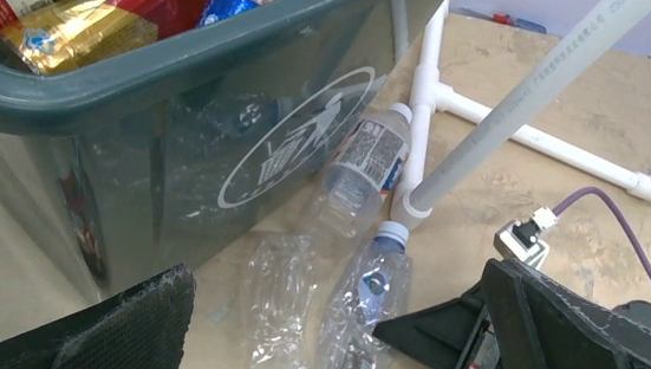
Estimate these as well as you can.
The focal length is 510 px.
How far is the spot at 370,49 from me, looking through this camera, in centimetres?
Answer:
Approx. 27.5 cm.
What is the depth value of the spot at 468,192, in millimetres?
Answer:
Approx. 602 mm.
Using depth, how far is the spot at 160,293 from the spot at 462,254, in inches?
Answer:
Approx. 18.8 in.
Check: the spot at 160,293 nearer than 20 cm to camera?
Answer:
Yes.
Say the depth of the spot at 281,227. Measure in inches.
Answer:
Approx. 20.1 in.
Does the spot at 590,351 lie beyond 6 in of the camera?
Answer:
No.
